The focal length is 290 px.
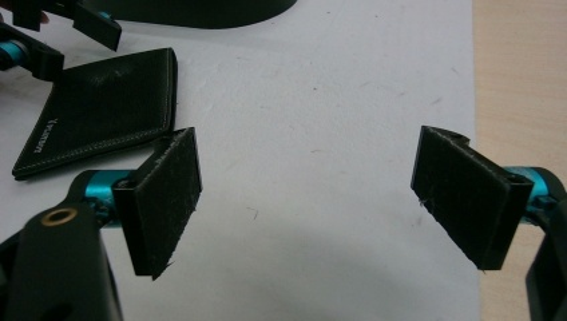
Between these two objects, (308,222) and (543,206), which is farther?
(308,222)

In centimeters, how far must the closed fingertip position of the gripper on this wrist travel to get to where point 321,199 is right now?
4.1

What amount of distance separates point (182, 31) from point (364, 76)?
20.0cm

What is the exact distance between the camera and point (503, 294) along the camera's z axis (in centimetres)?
11.5

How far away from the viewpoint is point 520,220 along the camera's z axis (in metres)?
0.067

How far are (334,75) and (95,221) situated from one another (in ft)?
0.640

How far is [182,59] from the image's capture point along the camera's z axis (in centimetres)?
26.3

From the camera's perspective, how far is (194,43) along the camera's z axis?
0.282m

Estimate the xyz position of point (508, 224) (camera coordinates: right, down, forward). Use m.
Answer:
(0.053, 0.015, 0.067)

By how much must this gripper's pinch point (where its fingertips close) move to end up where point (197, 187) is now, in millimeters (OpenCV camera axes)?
(-40, 4, -7)

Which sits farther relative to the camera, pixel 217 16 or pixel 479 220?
pixel 217 16

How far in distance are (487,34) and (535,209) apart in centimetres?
24.1

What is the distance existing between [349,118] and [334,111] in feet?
0.037

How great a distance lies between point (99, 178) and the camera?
0.262 ft

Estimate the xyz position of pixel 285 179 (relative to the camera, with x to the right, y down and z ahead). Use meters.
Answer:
(0.001, 0.011, 0.161)

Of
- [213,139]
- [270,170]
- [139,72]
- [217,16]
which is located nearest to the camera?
[270,170]

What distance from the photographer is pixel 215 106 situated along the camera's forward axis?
211 mm

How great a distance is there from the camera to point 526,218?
0.239 ft

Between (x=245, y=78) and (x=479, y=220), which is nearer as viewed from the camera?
(x=479, y=220)

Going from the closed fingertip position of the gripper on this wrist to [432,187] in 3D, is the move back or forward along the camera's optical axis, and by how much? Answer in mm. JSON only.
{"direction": "back", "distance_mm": 20}

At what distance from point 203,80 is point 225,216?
0.429ft

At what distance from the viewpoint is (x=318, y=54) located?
245mm

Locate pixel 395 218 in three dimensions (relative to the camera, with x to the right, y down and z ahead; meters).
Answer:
(0.054, 0.028, 0.139)

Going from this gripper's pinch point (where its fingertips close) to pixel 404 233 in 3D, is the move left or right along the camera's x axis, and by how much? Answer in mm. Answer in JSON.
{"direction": "right", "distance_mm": 47}

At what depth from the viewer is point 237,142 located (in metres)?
0.184

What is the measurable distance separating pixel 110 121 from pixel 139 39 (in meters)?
0.156

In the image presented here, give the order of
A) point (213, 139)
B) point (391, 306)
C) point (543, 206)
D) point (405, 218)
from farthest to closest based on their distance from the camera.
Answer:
point (213, 139)
point (405, 218)
point (391, 306)
point (543, 206)
